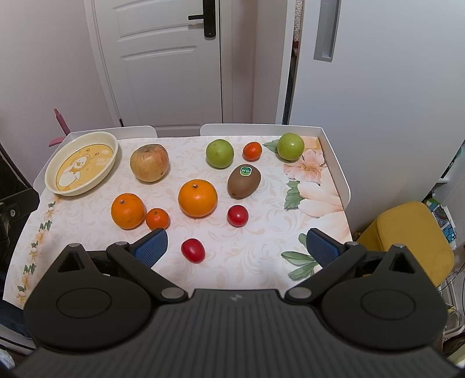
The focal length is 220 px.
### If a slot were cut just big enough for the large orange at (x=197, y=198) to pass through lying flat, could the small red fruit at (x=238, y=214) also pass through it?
yes

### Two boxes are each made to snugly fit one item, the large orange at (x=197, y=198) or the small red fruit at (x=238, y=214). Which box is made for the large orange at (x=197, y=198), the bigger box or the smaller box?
the bigger box

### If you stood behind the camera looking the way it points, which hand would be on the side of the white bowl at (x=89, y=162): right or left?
left

